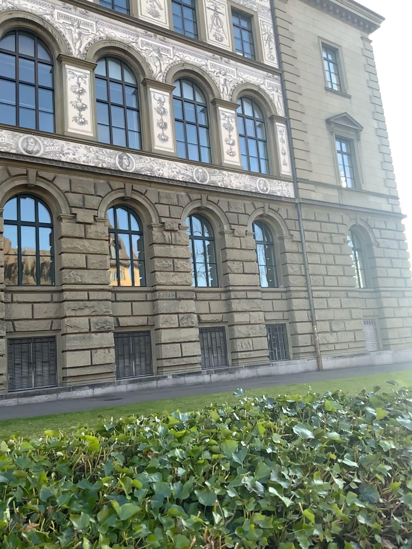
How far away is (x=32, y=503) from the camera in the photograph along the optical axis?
1.01 m

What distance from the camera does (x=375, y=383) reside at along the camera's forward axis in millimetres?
2305

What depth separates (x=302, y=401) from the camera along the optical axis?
72.2 inches

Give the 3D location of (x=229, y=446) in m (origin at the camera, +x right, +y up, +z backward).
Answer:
(0.07, -0.53, -1.36)

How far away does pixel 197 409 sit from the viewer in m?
1.63

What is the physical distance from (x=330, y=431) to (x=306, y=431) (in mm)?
117

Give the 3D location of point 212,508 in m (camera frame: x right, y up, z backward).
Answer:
(0.02, -0.58, -1.11)

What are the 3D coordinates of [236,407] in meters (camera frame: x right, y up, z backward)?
(0.12, -0.52, -1.71)

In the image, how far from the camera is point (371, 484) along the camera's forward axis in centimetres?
142

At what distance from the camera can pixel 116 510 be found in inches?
39.8

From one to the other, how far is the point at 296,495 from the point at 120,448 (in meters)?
0.51

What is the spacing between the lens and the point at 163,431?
143 centimetres

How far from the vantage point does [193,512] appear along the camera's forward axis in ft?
3.58

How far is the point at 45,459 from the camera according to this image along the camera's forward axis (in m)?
1.22
